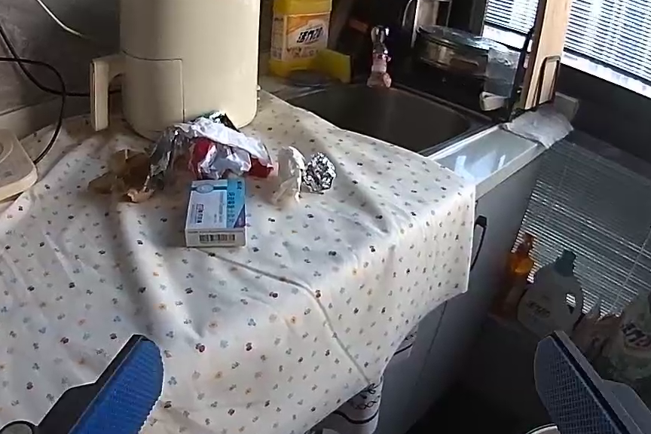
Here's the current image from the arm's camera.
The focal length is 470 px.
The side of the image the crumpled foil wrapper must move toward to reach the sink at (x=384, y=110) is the right.
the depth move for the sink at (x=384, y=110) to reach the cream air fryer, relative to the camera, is closer
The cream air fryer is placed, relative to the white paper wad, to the left in this shot.
